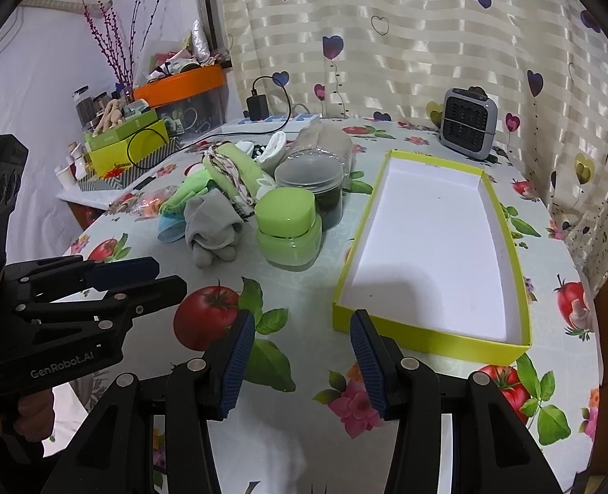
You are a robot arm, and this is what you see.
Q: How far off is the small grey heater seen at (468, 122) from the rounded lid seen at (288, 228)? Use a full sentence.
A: The Euclidean distance from the rounded lid seen at (288, 228) to the small grey heater seen at (468, 122) measures 436 mm.
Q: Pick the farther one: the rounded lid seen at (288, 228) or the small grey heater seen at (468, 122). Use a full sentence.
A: Between the rounded lid seen at (288, 228) and the small grey heater seen at (468, 122), the one lying at greater depth is the small grey heater.
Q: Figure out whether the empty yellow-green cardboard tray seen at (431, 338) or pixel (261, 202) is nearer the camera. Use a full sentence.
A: When pixel (261, 202) and the empty yellow-green cardboard tray seen at (431, 338) are compared by distance to the camera, the closer is the empty yellow-green cardboard tray seen at (431, 338).
